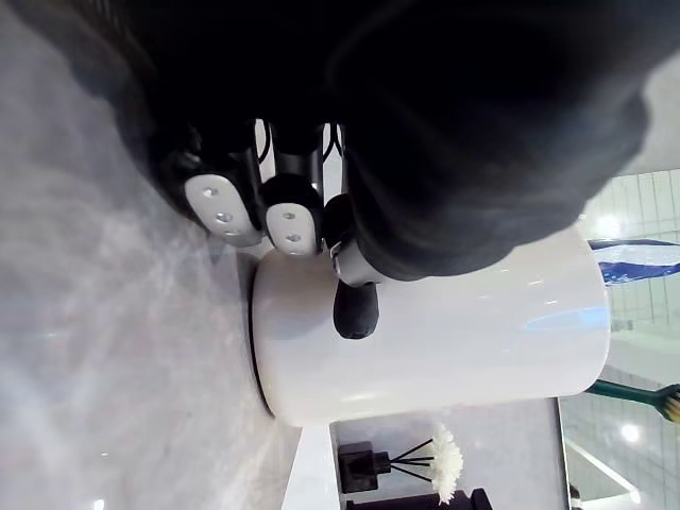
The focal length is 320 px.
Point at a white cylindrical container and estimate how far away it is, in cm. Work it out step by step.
Location: (513, 329)
Edges: (254, 341), (608, 312)
Size in the image = √((608 - 254)² + (341 - 312)²) = 355 px
True size ≈ 15.2 cm
Depth = focal length × true size / size in the image = 320 × 15.2 / 355 = 13.7 cm
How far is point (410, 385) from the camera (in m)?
0.143
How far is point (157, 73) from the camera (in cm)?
7.7
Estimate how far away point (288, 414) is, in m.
0.153
